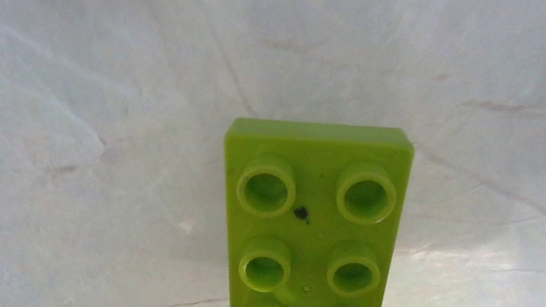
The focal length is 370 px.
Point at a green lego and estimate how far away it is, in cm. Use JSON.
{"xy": [316, 190], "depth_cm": 6.5}
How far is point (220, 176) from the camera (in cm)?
10.1
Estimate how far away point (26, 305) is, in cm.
11.9
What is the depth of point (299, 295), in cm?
7.5
